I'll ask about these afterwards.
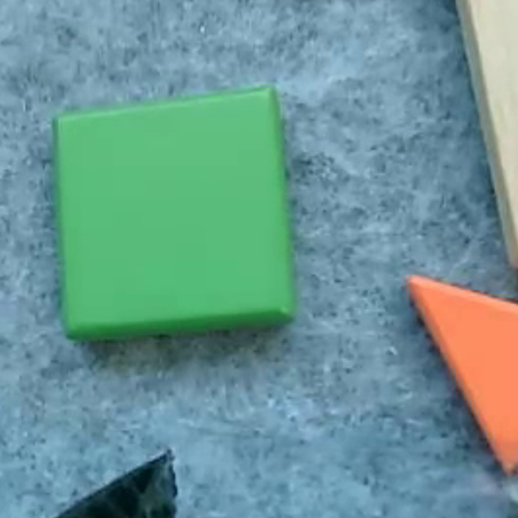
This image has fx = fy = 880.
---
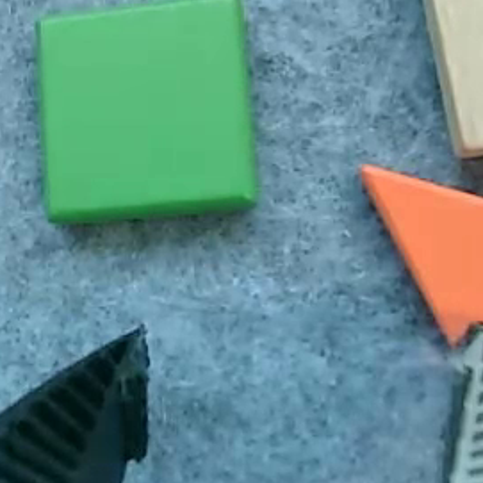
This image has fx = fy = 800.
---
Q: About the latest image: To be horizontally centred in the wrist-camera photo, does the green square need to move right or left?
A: Right.
